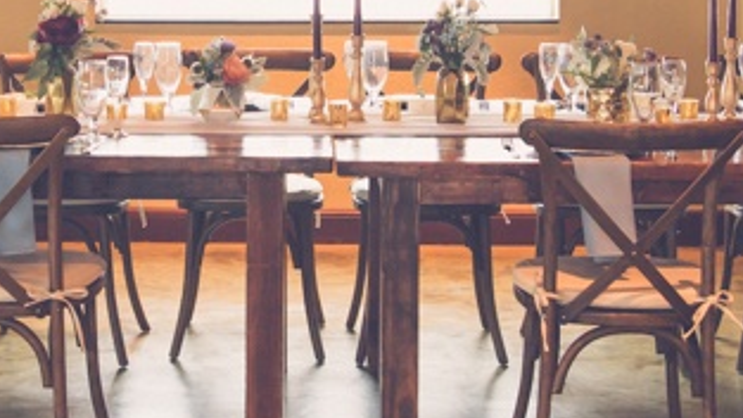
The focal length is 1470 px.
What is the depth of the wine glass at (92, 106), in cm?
375.8
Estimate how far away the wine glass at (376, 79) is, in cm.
388.2
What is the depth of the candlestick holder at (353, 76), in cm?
379.4
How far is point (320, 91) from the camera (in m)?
3.848
